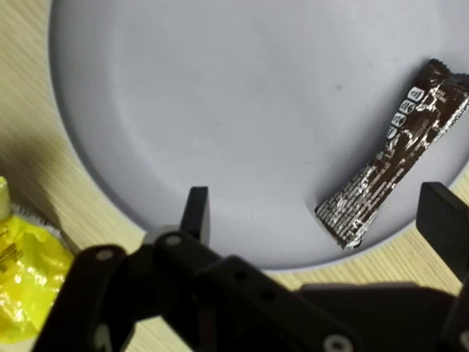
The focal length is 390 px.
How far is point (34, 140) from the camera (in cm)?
27.6
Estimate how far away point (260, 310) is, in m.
0.082
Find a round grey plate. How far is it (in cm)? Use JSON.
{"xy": [227, 101], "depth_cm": 25.0}
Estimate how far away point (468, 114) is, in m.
0.238
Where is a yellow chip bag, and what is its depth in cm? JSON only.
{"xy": [3, 256], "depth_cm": 26.2}
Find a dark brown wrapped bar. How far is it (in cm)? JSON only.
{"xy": [402, 149], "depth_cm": 24.0}
